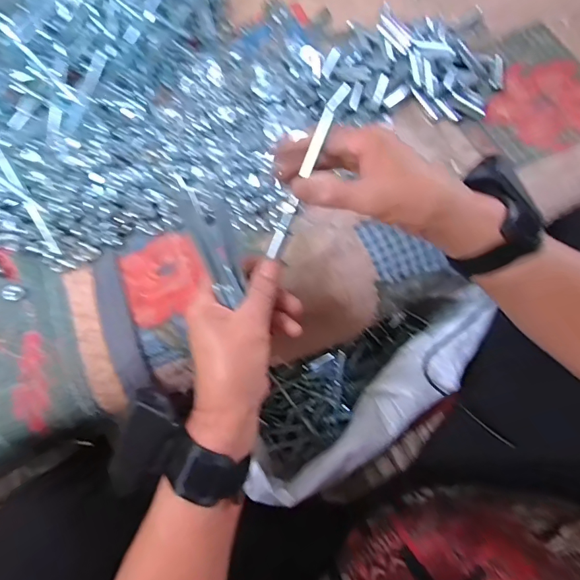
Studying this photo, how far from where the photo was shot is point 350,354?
0.610 meters

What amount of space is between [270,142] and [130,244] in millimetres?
179

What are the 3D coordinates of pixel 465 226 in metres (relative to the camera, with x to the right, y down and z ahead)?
(0.120, -0.046, 0.293)

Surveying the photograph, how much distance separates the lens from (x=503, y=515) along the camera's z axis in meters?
0.325

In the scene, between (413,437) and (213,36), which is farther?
(413,437)

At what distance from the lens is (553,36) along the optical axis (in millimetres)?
472

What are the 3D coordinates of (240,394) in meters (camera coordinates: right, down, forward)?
(-0.036, 0.071, 0.285)

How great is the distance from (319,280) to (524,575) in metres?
0.239

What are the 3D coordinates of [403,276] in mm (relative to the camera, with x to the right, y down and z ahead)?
(107, -16, 404)

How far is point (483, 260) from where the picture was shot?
0.316 m

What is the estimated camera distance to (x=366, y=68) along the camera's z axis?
427 mm

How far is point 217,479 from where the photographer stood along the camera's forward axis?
28.1cm

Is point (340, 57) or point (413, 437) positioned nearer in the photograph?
point (340, 57)

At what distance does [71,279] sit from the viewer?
1.212 ft

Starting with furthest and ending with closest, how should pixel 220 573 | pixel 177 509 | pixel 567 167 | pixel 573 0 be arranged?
pixel 573 0
pixel 567 167
pixel 220 573
pixel 177 509

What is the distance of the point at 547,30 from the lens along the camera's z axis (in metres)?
0.473

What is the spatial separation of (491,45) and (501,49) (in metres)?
0.012

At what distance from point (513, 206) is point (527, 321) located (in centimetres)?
10.5

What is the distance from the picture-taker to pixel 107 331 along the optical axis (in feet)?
1.168

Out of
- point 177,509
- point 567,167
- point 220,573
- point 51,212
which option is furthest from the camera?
point 567,167

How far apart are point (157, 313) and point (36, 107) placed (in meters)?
0.266

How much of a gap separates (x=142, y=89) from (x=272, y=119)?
5.80 inches

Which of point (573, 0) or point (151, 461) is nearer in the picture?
point (151, 461)
